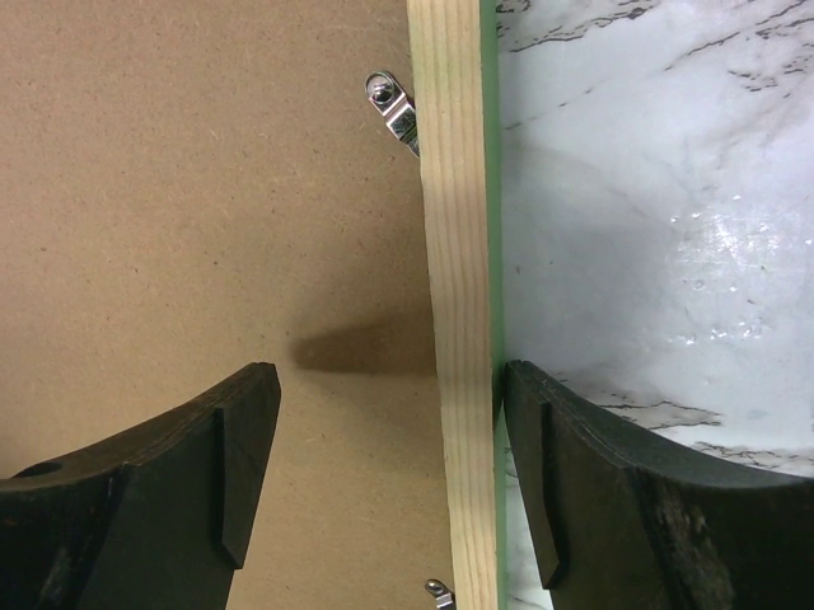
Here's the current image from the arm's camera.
Along the approach axis only, how far from the fingertips to the small metal clip at pixel [386, 94]?
a. 3.7 centimeters
b. 0.9 centimeters
c. 1.8 centimeters
a. 3.7 centimeters
Tell me how much farther the gripper must advance to line up with the marble.
a. 2.4 centimeters
b. 5.1 centimeters
a. 2.4 centimeters
Are the gripper and the small metal clip at pixel [386, 94] aligned to within 3 centimeters?
a. No
b. Yes
a. No
How should I move, left or right, to get my gripper in line with the marble?
a. left
b. right
b. right
